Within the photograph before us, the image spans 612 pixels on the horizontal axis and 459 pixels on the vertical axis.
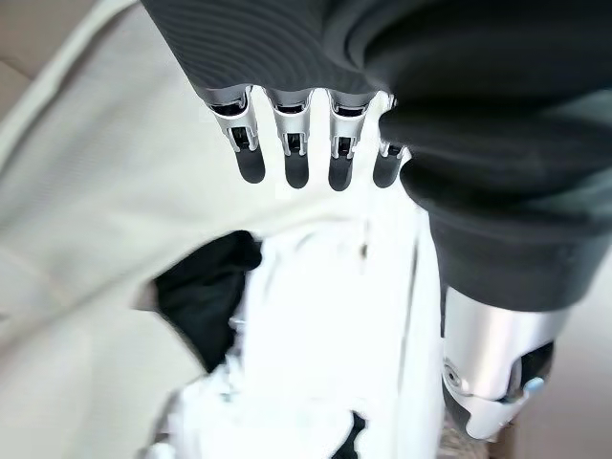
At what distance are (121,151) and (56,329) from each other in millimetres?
158

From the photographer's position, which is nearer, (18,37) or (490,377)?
(490,377)

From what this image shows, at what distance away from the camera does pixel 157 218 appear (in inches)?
10.51

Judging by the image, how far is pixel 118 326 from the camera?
0.242 m

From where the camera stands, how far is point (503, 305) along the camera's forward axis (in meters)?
0.062

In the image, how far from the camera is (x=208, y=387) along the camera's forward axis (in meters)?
0.275

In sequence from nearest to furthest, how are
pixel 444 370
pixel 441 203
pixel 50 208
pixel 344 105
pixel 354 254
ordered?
1. pixel 441 203
2. pixel 444 370
3. pixel 344 105
4. pixel 50 208
5. pixel 354 254

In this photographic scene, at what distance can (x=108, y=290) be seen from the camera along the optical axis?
9.59 inches

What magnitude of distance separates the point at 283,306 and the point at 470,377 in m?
0.260

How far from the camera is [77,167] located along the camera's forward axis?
26.9 cm

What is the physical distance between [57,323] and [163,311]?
0.072 m

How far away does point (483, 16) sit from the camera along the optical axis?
0.042 m

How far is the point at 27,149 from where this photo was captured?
11.72 inches

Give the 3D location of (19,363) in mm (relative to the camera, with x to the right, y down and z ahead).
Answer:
(-215, 81, 215)

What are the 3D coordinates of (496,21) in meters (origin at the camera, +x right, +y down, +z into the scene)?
(0.024, -0.031, 0.041)

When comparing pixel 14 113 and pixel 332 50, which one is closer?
pixel 332 50

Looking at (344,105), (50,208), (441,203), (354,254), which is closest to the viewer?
(441,203)

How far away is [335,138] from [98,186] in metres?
0.221

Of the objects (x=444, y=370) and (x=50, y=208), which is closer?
(x=444, y=370)

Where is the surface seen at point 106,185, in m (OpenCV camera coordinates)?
(-0.181, -0.055, 0.258)

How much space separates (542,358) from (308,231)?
13.28 inches

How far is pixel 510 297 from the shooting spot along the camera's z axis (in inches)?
2.39

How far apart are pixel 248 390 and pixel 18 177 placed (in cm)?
29.7
